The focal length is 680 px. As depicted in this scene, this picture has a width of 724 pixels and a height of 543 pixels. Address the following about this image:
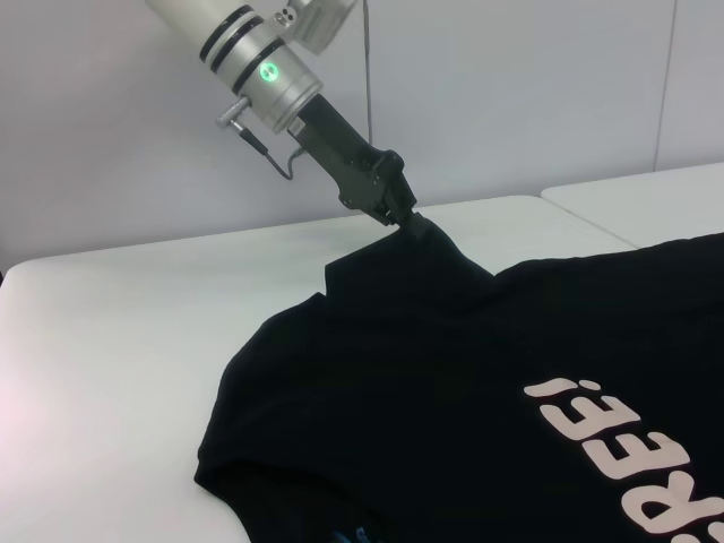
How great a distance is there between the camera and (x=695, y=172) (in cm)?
87.9

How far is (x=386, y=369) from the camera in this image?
469 mm

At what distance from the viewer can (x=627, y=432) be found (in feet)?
1.314

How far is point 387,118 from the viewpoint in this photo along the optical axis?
2.527ft

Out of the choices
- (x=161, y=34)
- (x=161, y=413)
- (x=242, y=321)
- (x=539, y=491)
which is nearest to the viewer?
(x=539, y=491)

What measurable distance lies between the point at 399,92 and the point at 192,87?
0.223 metres

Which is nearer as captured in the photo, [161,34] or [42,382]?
[42,382]

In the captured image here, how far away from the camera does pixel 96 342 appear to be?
1.764 feet

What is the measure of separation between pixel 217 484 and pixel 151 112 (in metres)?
0.444

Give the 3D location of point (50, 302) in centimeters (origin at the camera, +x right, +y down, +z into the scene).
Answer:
(-28.0, 2.5, 61.0)

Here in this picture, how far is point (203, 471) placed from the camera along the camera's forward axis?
1.248 ft

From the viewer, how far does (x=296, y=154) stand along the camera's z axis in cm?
70.8

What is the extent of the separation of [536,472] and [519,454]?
0.017 meters

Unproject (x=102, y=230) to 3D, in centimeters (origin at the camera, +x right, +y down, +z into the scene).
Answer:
(-28.0, -4.6, 72.8)

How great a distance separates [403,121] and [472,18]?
5.17 inches

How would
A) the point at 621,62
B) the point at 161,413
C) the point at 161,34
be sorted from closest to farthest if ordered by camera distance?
the point at 161,413 < the point at 161,34 < the point at 621,62

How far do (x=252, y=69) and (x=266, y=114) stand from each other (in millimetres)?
35

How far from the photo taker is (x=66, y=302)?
0.609 m

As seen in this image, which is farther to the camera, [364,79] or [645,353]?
[364,79]

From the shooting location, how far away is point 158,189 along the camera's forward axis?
28.66 inches

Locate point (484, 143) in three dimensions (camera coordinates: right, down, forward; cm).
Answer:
(13.8, -15.5, 81.6)

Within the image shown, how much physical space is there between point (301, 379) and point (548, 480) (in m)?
0.174

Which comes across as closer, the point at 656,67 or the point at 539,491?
the point at 539,491
